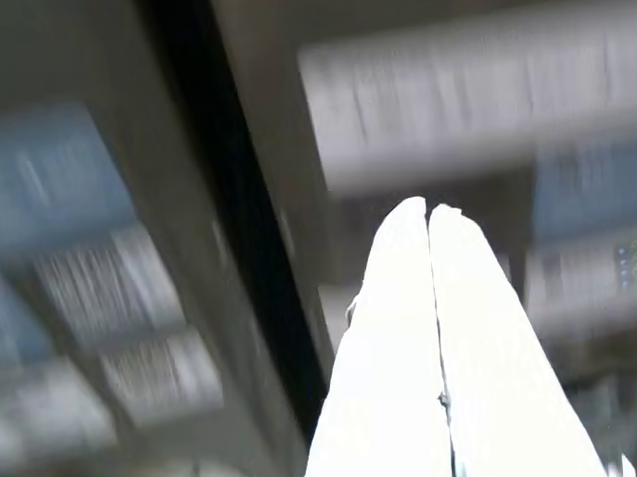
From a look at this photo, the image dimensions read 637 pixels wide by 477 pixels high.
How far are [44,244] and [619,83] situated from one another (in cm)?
46.1

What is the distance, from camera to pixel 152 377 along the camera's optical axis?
24.24 inches

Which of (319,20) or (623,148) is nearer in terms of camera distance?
(319,20)

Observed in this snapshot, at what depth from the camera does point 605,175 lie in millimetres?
515

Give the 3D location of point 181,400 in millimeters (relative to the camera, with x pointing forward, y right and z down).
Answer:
(649, -143, 171)

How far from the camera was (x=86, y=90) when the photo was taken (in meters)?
0.418

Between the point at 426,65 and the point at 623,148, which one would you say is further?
the point at 623,148

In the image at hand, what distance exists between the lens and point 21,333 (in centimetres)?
53.8

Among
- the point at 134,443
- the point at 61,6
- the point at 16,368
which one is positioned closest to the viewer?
the point at 61,6

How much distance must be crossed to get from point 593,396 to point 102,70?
0.701 m

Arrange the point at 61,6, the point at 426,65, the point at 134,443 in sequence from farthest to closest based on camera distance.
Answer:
the point at 134,443 > the point at 426,65 > the point at 61,6

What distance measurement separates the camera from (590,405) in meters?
0.782

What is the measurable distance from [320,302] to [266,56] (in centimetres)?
25.6

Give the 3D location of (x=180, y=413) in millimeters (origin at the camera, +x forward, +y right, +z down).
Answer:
(663, -147, 189)

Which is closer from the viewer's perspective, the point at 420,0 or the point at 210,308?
the point at 420,0

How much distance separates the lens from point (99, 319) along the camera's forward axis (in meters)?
0.549

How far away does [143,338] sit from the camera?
0.578 m

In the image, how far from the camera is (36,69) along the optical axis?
0.401m

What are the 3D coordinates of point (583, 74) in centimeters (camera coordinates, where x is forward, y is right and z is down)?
(44.9, 20.0, -12.4)

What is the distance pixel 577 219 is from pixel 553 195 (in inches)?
1.75

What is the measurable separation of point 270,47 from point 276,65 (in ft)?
0.043

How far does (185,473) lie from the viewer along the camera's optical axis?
2.435ft

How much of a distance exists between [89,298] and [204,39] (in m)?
0.241
